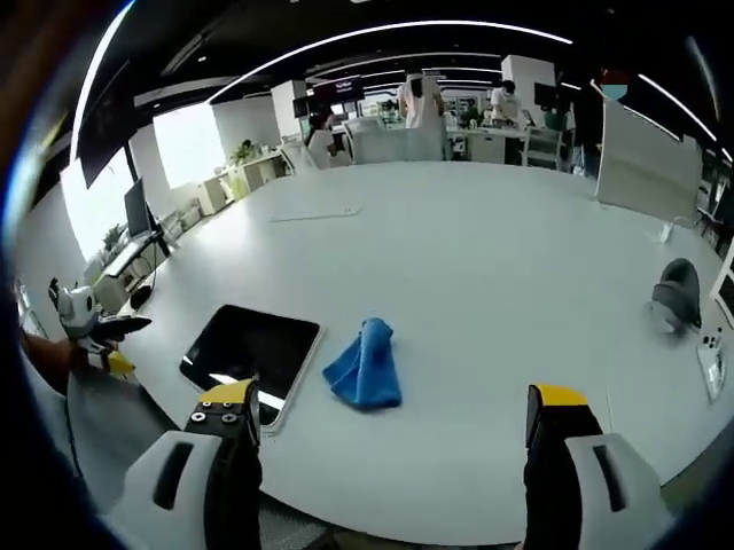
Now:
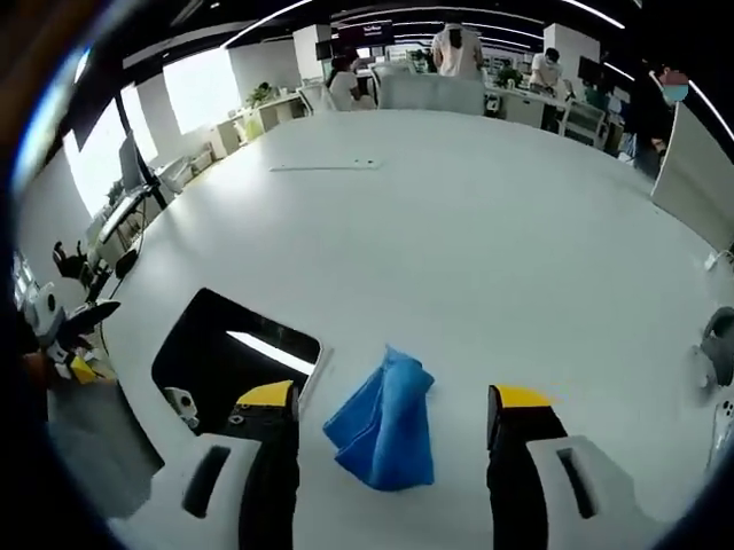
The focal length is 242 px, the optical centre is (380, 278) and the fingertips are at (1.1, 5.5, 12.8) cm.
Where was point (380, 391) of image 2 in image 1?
[359, 344]
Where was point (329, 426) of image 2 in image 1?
[326, 369]
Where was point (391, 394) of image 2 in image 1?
[365, 342]
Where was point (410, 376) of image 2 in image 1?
[377, 328]
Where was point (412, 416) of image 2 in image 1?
[382, 355]
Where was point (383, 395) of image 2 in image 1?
[361, 346]
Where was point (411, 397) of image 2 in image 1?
[379, 342]
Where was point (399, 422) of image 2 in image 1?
[373, 359]
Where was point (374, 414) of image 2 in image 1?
[356, 359]
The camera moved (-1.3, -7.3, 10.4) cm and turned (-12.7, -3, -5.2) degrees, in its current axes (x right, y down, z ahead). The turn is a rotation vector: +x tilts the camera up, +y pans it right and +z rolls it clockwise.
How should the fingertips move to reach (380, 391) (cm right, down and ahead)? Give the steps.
Match in image 1: (359, 344)
Lens distortion: small
With the camera's turn undone = (359, 344) rotated by (12.7, 3, 5.2) degrees = (369, 287)
Parallax in y = 287 - 391 = -104 px
Pixels from centre = 287 - 278 = 9 px
Depth = (focal length × move down - pixels from centre × move ahead) / parallax = (242 × (-7.3) - 9 × 10.4) / (-104) = (-1766.6 - 93.6) / (-104) = -1860.2 / (-104) = 17.9 cm
Right of the camera ≈ 0.0 cm
Down from the camera ≈ 9.1 cm
From the fingertips = (right, down, depth) - fingertips = (0.0, 9.1, 17.9) - (1.1, 5.5, 12.8) = (-1.1, 3.6, 5.1) cm
If I closed now, would that point be between the fingertips? no
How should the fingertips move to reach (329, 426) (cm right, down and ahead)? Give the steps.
Match in image 1: (326, 369)
Lens distortion: too large to triangulate
Depth by eye ≈ 15.8 cm
Right of the camera ≈ -3.9 cm
Down from the camera ≈ 11.5 cm
From the fingertips = (right, down, depth) - fingertips = (-3.9, 11.5, 15.8) - (1.1, 5.5, 12.8) = (-5.0, 6.0, 3.0) cm
If I closed now, would that point be between the fingertips? no
